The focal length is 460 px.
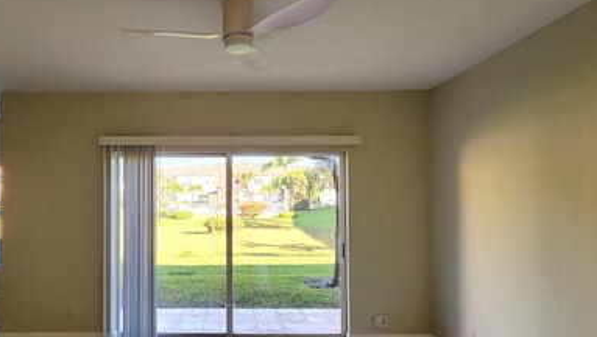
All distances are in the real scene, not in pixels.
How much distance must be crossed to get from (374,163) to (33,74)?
3.27m

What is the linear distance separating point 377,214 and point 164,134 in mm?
2266

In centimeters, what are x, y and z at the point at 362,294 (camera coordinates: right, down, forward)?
(61, 125, 461)

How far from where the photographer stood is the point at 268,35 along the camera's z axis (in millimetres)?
3053

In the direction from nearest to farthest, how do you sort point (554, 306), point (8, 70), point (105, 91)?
point (554, 306) < point (8, 70) < point (105, 91)

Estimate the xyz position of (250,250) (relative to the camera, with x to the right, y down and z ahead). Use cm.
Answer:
(-51, 84, 460)

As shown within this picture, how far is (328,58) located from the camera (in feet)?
11.8

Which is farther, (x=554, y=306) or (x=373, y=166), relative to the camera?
(x=373, y=166)

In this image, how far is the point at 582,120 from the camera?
2838 millimetres

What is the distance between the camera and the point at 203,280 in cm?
455

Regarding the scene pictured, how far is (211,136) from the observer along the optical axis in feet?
14.5

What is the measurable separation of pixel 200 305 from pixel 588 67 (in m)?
3.72

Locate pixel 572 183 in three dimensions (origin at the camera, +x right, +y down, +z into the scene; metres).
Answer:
(1.54, 0.10, 2.89)

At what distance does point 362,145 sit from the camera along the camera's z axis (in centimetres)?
470

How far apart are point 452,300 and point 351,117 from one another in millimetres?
1933

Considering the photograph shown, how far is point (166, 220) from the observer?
4.48 metres

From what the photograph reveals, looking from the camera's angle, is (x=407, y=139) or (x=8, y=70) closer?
(x=8, y=70)

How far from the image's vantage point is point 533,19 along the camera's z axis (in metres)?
3.04

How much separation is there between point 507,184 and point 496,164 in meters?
0.21

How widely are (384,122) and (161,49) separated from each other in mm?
2422

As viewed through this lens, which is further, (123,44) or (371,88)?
(371,88)

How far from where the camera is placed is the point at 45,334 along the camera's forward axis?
161 inches

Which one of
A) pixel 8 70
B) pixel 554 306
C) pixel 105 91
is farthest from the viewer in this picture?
pixel 105 91
